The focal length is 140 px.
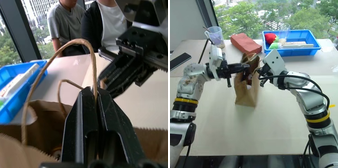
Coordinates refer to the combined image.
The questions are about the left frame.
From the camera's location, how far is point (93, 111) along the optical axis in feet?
0.217

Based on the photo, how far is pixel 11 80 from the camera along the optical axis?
57.9 cm

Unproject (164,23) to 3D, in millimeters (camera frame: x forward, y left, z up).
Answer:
(137, -80, 60)

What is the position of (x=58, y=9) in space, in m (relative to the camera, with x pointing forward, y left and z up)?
(1.011, 0.191, 0.554)

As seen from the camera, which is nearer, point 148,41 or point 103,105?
point 103,105

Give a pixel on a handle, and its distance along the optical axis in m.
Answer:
[93,64], 0.085 m

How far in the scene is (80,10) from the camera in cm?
110.3

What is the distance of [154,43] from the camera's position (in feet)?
0.464

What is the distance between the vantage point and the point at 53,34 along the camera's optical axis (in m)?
1.025

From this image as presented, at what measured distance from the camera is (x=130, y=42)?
0.142 m

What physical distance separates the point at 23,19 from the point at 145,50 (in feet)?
3.125

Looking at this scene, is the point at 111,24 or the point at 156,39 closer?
the point at 156,39

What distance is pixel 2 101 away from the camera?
14.17 inches

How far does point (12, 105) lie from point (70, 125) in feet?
1.160

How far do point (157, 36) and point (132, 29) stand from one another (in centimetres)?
2.9

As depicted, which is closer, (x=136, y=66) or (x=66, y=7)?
(x=136, y=66)

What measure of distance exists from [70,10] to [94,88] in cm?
113.9

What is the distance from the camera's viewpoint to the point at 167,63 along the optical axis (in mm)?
130
